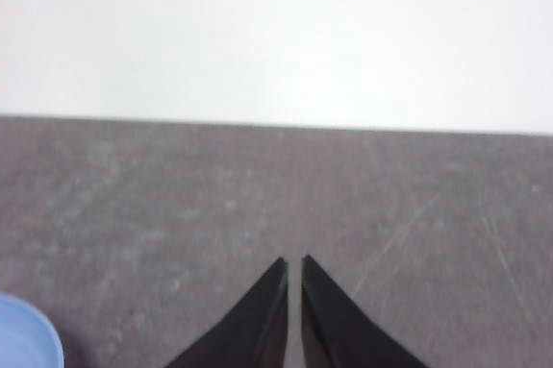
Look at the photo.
* **the blue plate seen at [15, 343] left/right of gripper:** Left.
* **TCP to the blue plate seen at [15, 343] along tool axis:** 4.6 inches.
* **in-hand camera vertical offset from the tool axis to the blue plate seen at [15, 343]:** 5.3 inches down.
